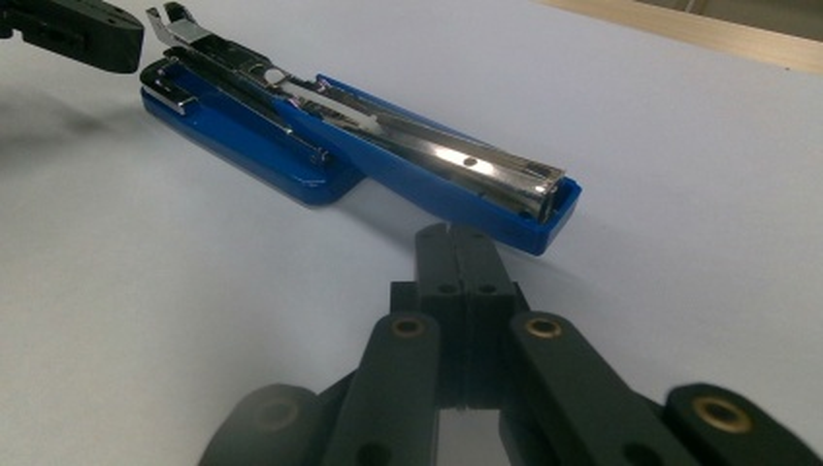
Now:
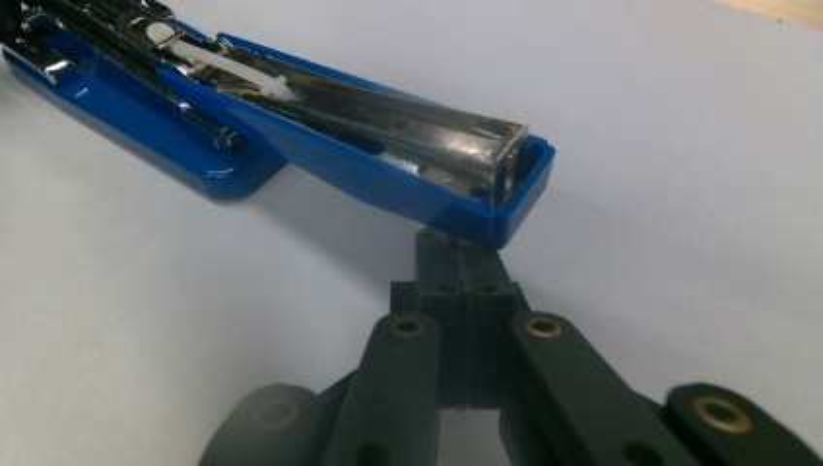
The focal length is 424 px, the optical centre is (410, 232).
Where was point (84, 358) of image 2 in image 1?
[211, 319]
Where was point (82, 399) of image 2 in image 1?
[212, 348]
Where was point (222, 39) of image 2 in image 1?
[321, 81]
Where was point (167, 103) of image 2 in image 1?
[274, 129]
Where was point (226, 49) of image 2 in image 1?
[324, 89]
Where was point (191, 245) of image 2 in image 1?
[289, 239]
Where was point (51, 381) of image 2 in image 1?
[188, 335]
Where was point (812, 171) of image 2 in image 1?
[816, 193]
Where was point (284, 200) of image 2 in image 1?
[362, 207]
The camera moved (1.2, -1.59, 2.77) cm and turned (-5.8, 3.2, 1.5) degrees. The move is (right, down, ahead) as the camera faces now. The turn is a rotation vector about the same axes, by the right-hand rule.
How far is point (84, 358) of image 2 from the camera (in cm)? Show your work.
Match in image 1: (211, 319)
Lens distortion: small
Corrected for the turn = (211, 319) rotated by (5.8, -3.2, -1.5) degrees = (187, 282)
Disparity in x = 187 - 84 = 103 px
Pixels from centre = 187 - 410 = -223 px
Depth = (focal length · move right - pixels from centre · move ahead) / disparity = (424 · 1.2 - (-223) · 2.77) / 103 = (508.8 - (-617.71)) / 103 = 1126.51 / 103 = 10.9 cm
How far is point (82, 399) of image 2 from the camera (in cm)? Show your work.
Match in image 1: (212, 348)
Lens distortion: small
Corrected for the turn = (212, 348) rotated by (5.8, -3.2, -1.5) degrees = (190, 311)
Disparity in x = 190 - 82 = 108 px
Pixels from centre = 190 - 410 = -220 px
Depth = (focal length · move right - pixels from centre · move ahead) / disparity = (424 · 1.2 - (-220) · 2.77) / 108 = (508.8 - (-609.4)) / 108 = 1118.2 / 108 = 10.4 cm
